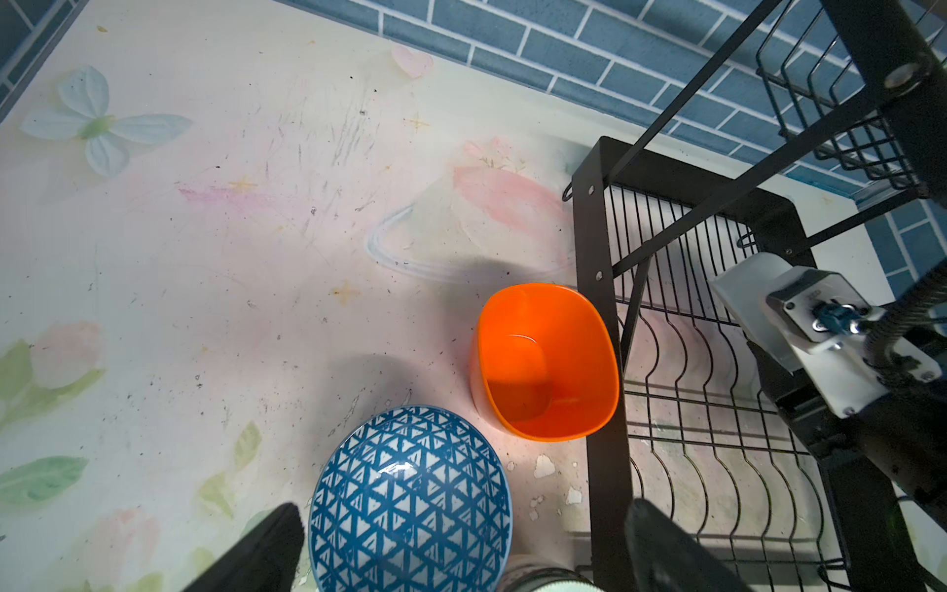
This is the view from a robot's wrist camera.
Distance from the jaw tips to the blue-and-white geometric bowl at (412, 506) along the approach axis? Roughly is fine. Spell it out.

nine centimetres

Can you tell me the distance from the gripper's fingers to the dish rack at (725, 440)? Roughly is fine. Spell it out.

thirty-eight centimetres

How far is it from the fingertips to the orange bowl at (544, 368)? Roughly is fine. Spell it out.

twenty-five centimetres

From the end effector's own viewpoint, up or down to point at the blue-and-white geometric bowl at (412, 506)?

down

